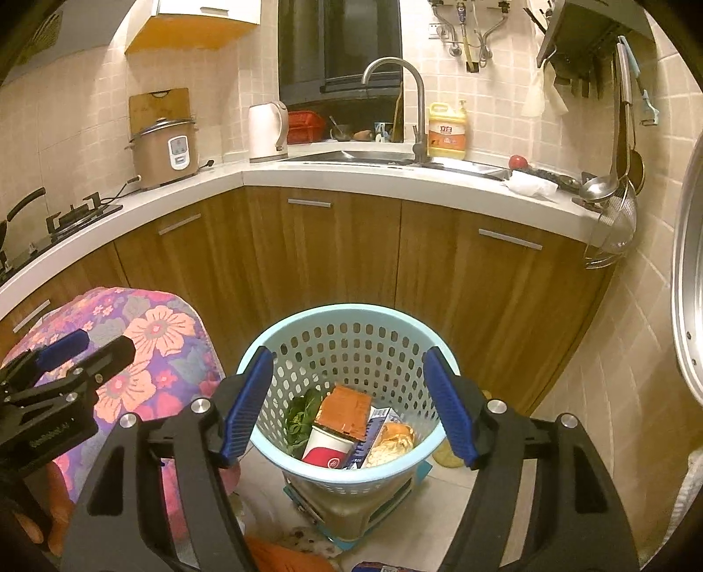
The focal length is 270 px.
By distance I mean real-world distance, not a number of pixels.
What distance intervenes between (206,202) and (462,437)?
2.684ft

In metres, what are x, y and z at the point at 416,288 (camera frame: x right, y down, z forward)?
(0.164, 0.007, 0.659)

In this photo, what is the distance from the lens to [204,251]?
0.731m

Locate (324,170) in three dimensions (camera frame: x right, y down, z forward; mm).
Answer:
(-63, -281, 613)

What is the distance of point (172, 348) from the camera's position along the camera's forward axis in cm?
25.8

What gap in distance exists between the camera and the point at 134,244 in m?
0.518

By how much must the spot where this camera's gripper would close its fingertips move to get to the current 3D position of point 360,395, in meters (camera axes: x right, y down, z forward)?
(0.016, 0.159, 0.329)

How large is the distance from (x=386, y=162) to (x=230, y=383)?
88.5 cm

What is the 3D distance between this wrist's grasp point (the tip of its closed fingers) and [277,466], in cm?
17.0

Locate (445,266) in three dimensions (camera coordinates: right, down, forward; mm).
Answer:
(216, -45, 590)

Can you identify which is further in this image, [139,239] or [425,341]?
[139,239]

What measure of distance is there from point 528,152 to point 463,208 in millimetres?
635

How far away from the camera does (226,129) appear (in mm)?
1119

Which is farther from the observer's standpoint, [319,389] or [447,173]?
[447,173]

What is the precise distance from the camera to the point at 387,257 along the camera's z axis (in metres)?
0.657

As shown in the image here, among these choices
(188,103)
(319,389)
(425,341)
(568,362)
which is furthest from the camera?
(188,103)

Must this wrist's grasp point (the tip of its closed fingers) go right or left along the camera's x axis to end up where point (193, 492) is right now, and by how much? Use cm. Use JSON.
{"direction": "left", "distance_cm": 3.9}

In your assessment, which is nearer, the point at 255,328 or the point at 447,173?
the point at 447,173

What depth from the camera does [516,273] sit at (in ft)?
1.658

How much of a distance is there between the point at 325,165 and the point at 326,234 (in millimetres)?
187

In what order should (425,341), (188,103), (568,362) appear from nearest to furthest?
(425,341)
(568,362)
(188,103)

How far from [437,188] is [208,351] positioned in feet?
1.620

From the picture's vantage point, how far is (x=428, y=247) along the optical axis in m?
0.590

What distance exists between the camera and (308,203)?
0.688 meters

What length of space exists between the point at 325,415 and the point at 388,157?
93.1 centimetres

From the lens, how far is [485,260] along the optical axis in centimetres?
53.2

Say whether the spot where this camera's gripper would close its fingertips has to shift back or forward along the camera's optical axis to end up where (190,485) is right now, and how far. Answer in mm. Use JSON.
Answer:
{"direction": "back", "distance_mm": 85}
